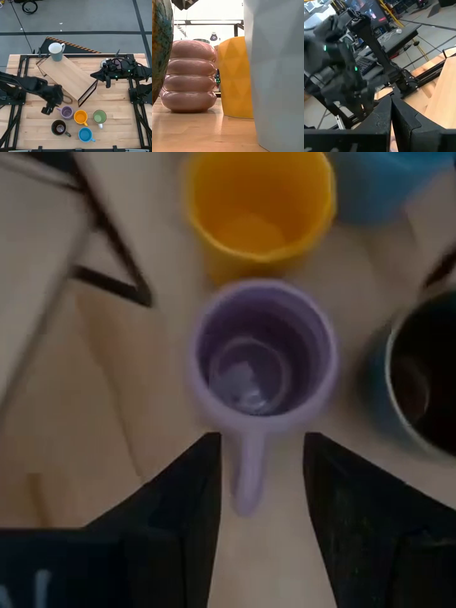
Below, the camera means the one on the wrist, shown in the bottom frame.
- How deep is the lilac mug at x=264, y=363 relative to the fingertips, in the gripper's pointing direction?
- 18.8 cm
